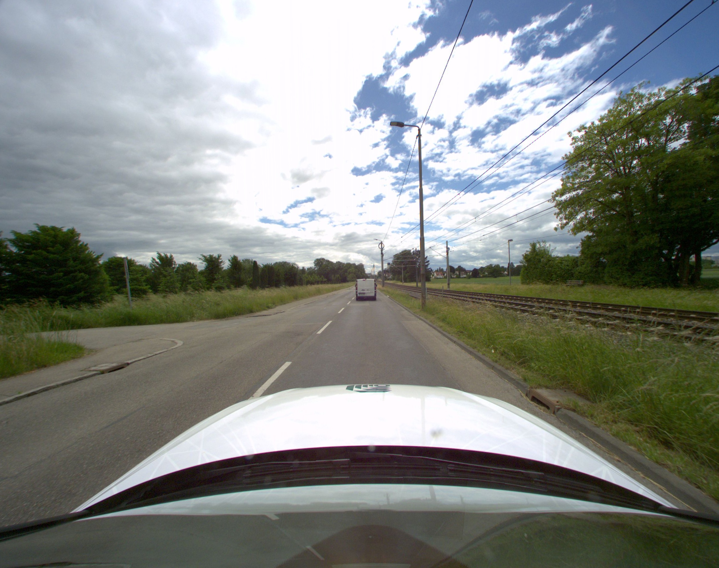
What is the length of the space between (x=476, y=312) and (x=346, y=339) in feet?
11.3

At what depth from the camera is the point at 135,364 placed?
5.99 m

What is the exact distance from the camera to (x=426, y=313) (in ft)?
38.7

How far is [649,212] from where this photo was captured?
2013 centimetres

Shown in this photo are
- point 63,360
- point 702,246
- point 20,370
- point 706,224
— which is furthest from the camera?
point 702,246

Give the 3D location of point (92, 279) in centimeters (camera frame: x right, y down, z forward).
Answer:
(-1411, -15, 1394)

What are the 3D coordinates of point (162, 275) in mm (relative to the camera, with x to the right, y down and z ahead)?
(-18397, -604, 24481)

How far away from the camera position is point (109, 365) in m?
5.67

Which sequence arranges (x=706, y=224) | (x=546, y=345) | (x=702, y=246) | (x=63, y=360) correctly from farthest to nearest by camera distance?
(x=702, y=246) → (x=706, y=224) → (x=63, y=360) → (x=546, y=345)

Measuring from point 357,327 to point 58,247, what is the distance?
15417 millimetres

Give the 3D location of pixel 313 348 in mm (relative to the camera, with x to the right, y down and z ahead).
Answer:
(-1245, 1583, 6522)

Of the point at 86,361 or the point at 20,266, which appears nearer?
the point at 86,361

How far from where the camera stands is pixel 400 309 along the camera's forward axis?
50.9 feet

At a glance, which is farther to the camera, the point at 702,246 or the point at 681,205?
the point at 702,246

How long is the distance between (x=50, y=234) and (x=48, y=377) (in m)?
13.2

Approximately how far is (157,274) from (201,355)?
937 inches

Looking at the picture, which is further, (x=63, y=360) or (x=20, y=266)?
(x=20, y=266)

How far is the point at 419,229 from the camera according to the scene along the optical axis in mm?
13037

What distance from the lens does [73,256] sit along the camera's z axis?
13.5 metres

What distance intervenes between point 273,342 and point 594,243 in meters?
31.9

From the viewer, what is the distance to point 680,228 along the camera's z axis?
61.9ft

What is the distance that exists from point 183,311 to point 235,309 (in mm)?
2752

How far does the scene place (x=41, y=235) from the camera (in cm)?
1267
